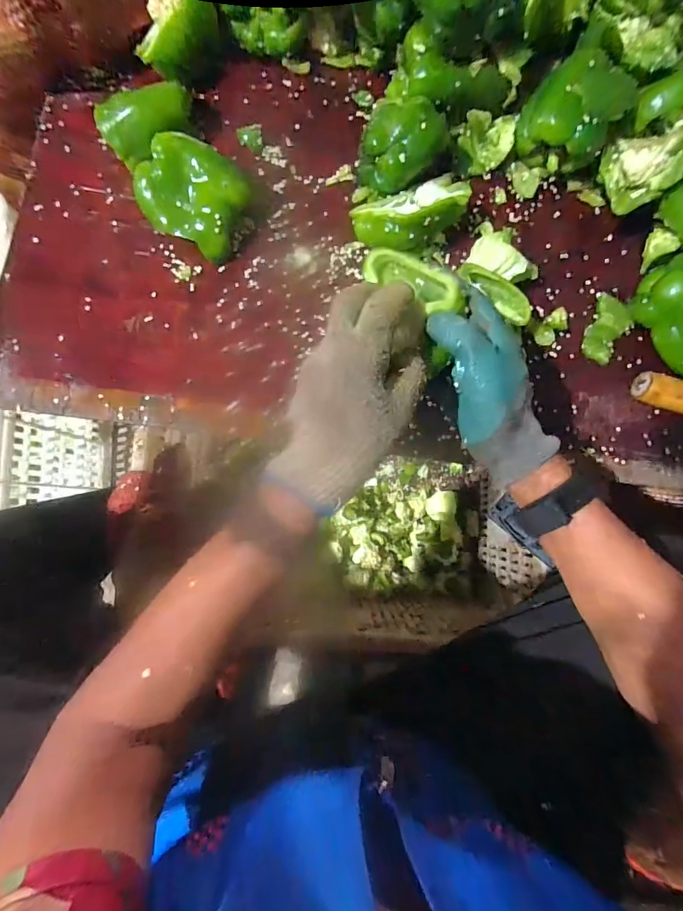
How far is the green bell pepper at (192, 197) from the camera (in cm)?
43.0
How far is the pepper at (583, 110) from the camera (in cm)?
40.6
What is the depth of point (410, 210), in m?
0.400
